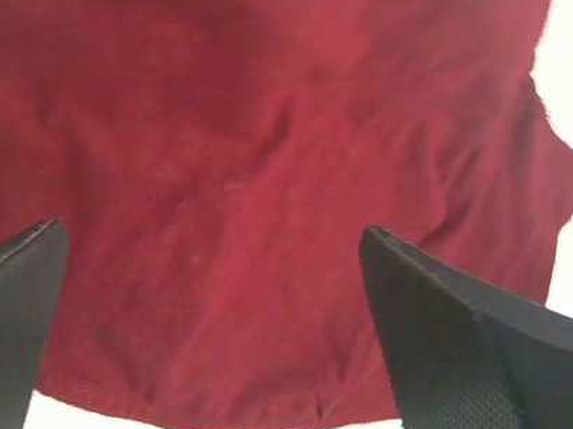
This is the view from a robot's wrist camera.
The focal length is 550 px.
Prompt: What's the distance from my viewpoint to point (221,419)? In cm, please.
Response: 27.2 cm.

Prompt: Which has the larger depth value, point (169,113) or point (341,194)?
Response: Point (341,194).

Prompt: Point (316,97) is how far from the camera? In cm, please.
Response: 25.3 cm.

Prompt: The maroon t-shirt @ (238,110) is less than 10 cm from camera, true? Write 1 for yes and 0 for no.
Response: 0

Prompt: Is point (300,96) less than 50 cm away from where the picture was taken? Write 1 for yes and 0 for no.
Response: 1

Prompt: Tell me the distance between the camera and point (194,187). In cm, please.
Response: 23.1 cm.

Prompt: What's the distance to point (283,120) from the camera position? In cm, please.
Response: 24.6 cm.

